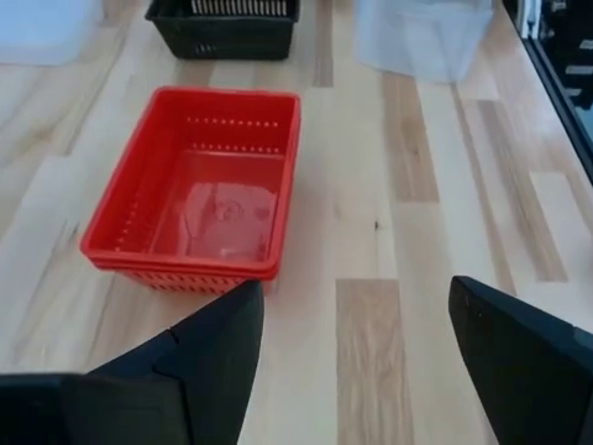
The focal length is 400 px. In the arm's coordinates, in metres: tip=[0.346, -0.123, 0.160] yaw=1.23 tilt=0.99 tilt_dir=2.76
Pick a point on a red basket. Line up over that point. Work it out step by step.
Red basket: pixel (184, 233)
Spot straight below the gripper: (322, 423)
Offset right in the image ≈ -0.108 m
Offset up in the image ≈ 0.134 m
Image right, in the arm's axes = (cos(yaw), sin(yaw)) = (cos(1.23), sin(1.23)) = (0.334, 0.942)
Image up, in the arm's axes = (-sin(yaw), cos(yaw)) = (-0.942, 0.334)
Move = offset right × image right + offset up × image up = -0.108 × (0.334, 0.942) + 0.134 × (-0.942, 0.334) = (-0.162, -0.057) m
Target = tip + move = (0.346, -0.123) + (-0.162, -0.057) = (0.184, -0.180) m
Length of the move = √((-0.162)² + (-0.057)²) = 0.172 m
Already lined up (within 0.02 m)? 0.172 ≥ 0.02, so no
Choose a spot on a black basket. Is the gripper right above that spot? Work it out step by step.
Black basket: pixel (239, 30)
Spot straight below the gripper: (322, 423)
Offset right in the image ≈ -0.088 m
Offset up in the image ≈ 0.365 m
Image right, in the arm's axes = (cos(yaw), sin(yaw)) = (cos(1.23), sin(1.23)) = (0.334, 0.942)
Image up, in the arm's axes = (-sin(yaw), cos(yaw)) = (-0.942, 0.334)
Move = offset right × image right + offset up × image up = -0.088 × (0.334, 0.942) + 0.365 × (-0.942, 0.334) = (-0.373, 0.039) m
Target = tip + move = (0.346, -0.123) + (-0.373, 0.039) = (-0.027, -0.084) m
Length of the move = √((-0.373)² + 0.039²) = 0.375 m
Lined up (within 0.02 m)? 0.375 ≥ 0.02, so no
